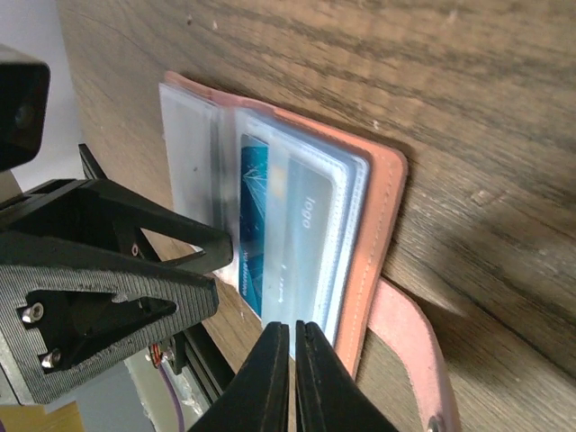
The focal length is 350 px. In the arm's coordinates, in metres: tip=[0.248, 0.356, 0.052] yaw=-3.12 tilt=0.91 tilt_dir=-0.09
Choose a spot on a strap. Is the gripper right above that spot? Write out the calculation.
Strap: at (397, 319)
Where the gripper would land: (369, 301)
Gap right in the image ~ 0.009 m
Gap up in the image ~ -0.004 m
Image right, in the arm's axes = (cos(yaw), sin(yaw)) = (cos(-3.12), sin(-3.12)) = (-1.000, -0.022)
Image up, in the arm's axes = (-sin(yaw), cos(yaw)) = (0.022, -1.000)
Move = gap right * image right + gap up * image up = 0.009 * (-1.000, -0.022) + (-0.004) * (0.022, -1.000) = (-0.009, 0.004) m
Target = tip + move = (0.248, 0.356) + (-0.009, 0.004) = (0.239, 0.360) m
Length of the move = sqrt((-0.009)**2 + 0.004**2) = 0.010 m
Lined up (within 0.02 m)? 0.010 < 0.02, so yes
